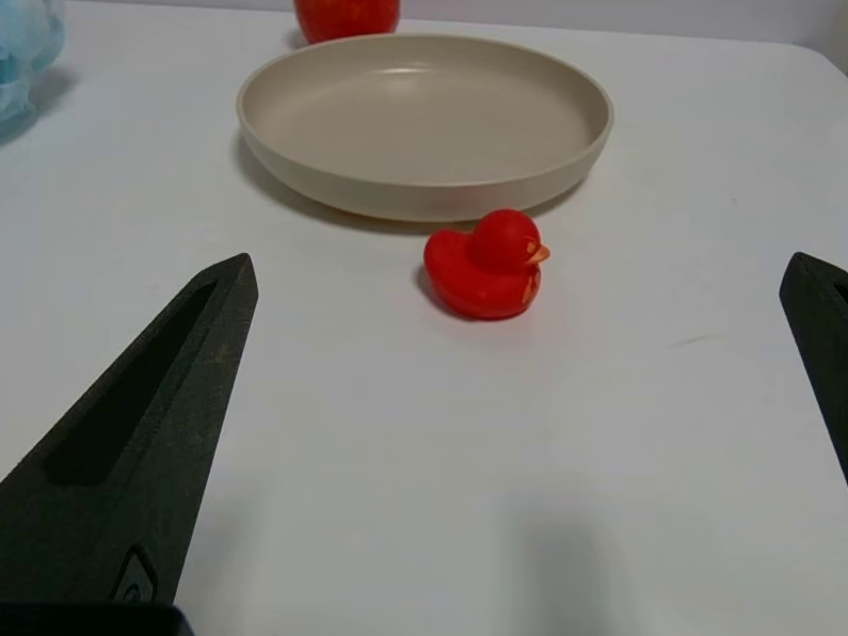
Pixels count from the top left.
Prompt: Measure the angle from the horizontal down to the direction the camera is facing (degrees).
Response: 40°

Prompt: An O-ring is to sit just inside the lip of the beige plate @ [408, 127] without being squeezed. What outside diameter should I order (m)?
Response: 0.20 m

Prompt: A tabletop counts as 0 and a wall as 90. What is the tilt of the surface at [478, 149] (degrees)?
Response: 1°

